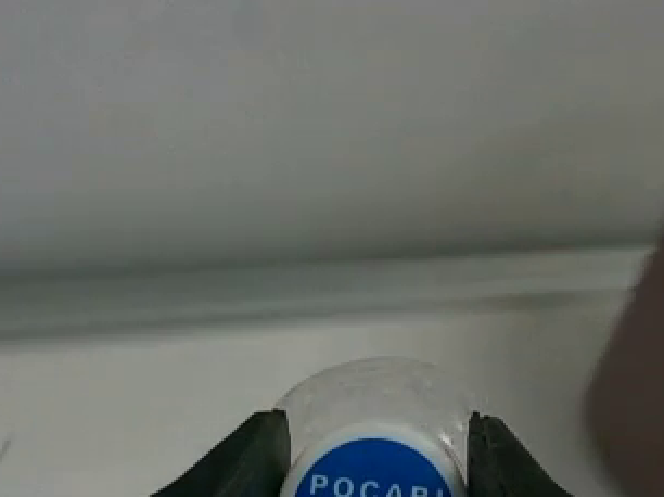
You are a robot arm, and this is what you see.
What distance separates the surface at 461,335 from the camera? Tell me briefly.
The range from the camera to the surface at 461,335 is 61.6 cm.
How far is the surface at 584,51 from where the picture was taken? Tell me briefly.
The distance between the lens and the surface at 584,51 is 54.3 cm.
The surface at 170,389 and the surface at 461,335: distance? Tell me briefly.
Measured point to point, the surface at 170,389 and the surface at 461,335 are 20.9 cm apart.
How far away from the viewer does the surface at 480,259 sit? Tell me briefly.
From where the picture was taken, the surface at 480,259 is about 67.1 cm away.
How far does the surface at 552,378 lie from the point of view of this shot? Tell me briefly.
The distance between the lens and the surface at 552,378 is 59.6 cm.
Next, the distance between the surface at 196,255 and the surface at 584,51. Tell me briefly.
The Euclidean distance from the surface at 196,255 to the surface at 584,51 measures 32.2 cm.
Please report the distance between the lens and the surface at 170,389. Tell me briefly.
The estimated depth of the surface at 170,389 from the camera is 58.5 cm.
Estimate the camera's range to the surface at 604,205. Tell me briefly.
Looking through the camera, the surface at 604,205 is about 66.5 cm away.
